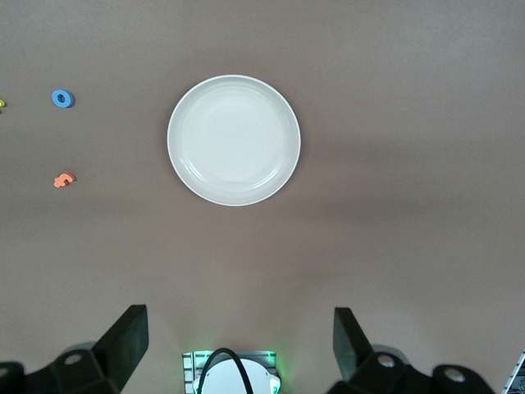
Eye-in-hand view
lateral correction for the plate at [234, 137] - Left.
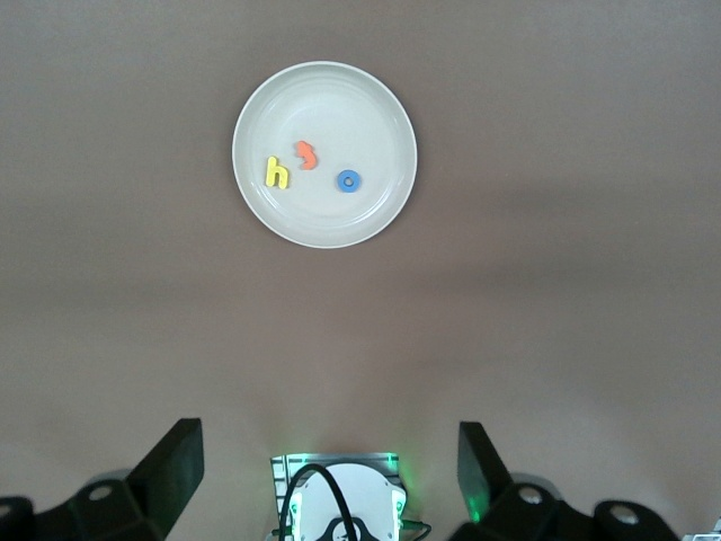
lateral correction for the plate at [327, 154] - Left.
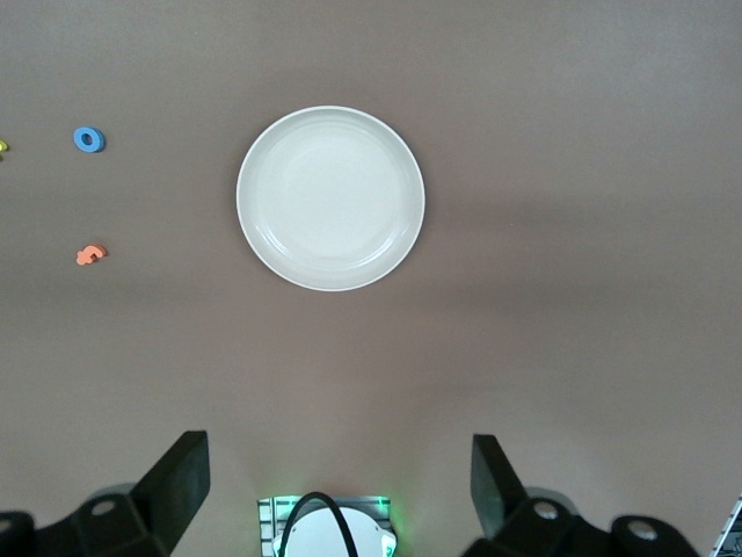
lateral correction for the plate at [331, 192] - Left.
